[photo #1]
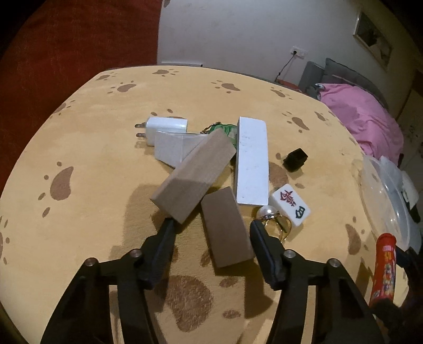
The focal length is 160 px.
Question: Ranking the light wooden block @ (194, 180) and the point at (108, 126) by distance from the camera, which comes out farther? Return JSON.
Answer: {"answer": "point at (108, 126)"}

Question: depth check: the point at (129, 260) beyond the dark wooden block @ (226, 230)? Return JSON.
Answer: {"answer": false}

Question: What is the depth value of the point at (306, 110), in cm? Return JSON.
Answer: {"answer_cm": 34.0}

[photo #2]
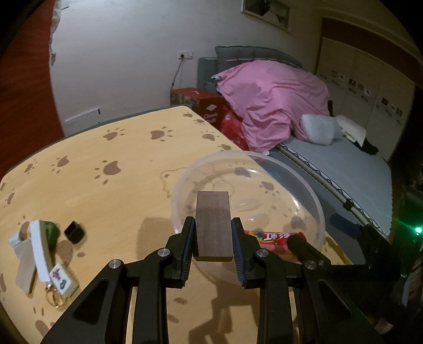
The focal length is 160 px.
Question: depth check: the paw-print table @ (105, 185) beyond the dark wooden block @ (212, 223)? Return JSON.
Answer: {"answer": true}

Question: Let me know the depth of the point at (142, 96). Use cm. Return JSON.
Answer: {"answer_cm": 139.4}

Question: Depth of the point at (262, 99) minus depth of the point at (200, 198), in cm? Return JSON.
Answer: {"answer_cm": 92.2}

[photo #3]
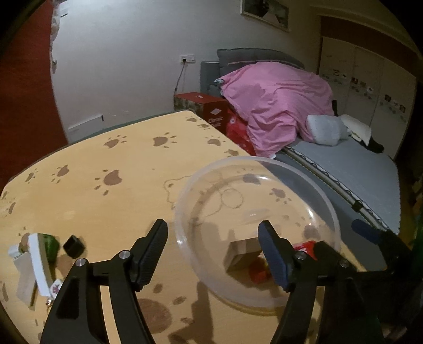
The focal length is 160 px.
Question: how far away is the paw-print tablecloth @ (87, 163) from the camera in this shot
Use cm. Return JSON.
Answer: {"answer_cm": 28.5}

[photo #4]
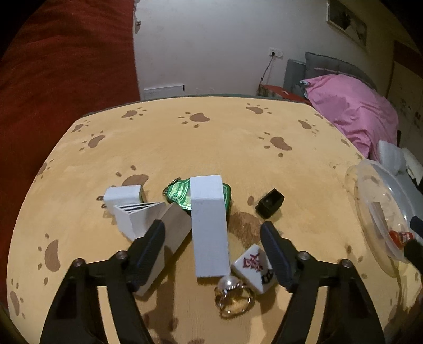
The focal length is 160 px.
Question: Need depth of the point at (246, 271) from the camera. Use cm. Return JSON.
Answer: {"answer_cm": 11.6}

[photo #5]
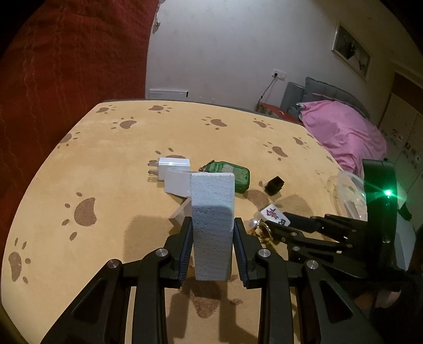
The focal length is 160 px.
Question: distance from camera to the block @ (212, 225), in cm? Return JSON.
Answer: {"answer_cm": 10.9}

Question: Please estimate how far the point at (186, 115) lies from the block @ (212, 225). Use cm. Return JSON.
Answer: {"answer_cm": 35.6}

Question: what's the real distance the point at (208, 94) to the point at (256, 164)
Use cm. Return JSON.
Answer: {"answer_cm": 152.2}

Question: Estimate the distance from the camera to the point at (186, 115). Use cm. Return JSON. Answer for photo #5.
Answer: {"answer_cm": 39.7}

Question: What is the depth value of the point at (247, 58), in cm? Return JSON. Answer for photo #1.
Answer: {"answer_cm": 126.3}

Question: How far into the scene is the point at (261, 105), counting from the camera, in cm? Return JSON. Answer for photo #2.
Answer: {"answer_cm": 106.8}

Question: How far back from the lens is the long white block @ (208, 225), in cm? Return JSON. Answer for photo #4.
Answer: {"answer_cm": 13.4}

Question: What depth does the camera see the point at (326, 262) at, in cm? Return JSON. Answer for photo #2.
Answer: {"answer_cm": 10.0}

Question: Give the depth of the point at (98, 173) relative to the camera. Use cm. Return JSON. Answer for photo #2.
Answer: {"answer_cm": 26.1}

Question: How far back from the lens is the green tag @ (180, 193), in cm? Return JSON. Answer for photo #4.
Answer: {"answer_cm": 16.6}

